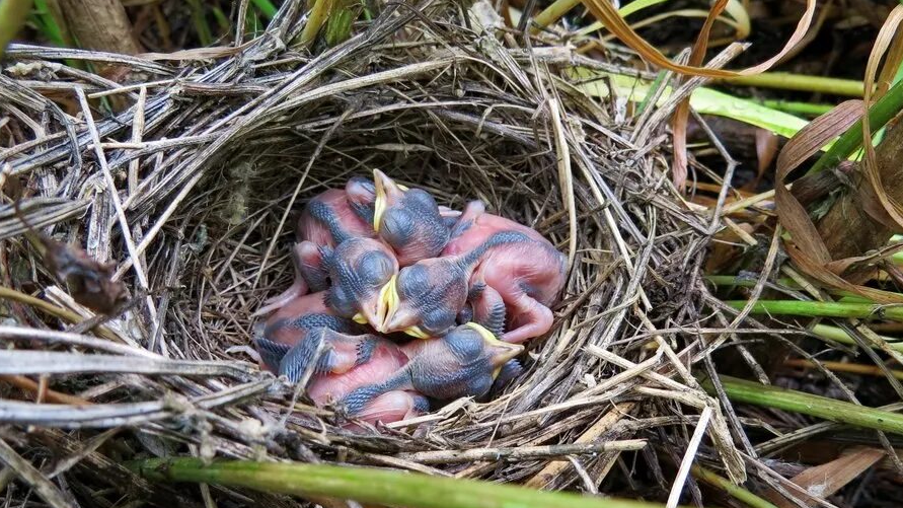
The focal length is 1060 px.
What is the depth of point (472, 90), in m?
0.264
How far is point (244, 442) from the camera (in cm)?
17.9
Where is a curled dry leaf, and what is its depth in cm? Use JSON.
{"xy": [756, 68], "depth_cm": 21.3}
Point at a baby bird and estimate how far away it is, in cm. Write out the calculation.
Pixel: (480, 281)
Endpoints: (388, 303), (565, 262)
Span in pixels = sqrt((565 - 388)**2 + (303 - 262)**2) = 182 px
True span ~ 4.5 cm
Depth = focal length * true span / span in pixels = 1060 * 4.5 / 182 = 26.2 cm
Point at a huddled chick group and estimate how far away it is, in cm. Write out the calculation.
Pixel: (406, 295)
Endpoints: (254, 330), (566, 270)
Span in pixels = sqrt((566 - 254)**2 + (330 - 270)**2) = 318 px
True span ~ 7.7 cm
Depth = focal length * true span / span in pixels = 1060 * 7.7 / 318 = 25.7 cm
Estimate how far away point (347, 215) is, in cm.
26.8
